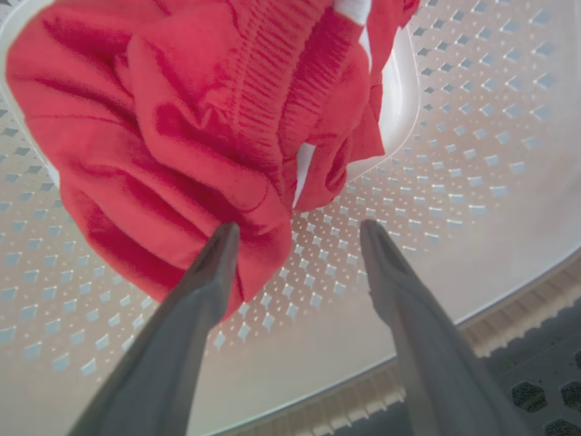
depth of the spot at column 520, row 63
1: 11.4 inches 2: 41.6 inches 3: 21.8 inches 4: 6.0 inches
4
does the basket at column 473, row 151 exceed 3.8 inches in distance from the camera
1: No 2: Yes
2
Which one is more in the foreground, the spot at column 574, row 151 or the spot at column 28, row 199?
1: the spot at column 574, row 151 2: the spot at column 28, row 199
1
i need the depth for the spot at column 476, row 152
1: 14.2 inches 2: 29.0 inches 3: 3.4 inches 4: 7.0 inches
4
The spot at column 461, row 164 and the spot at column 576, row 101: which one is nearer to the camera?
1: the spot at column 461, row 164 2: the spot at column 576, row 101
2
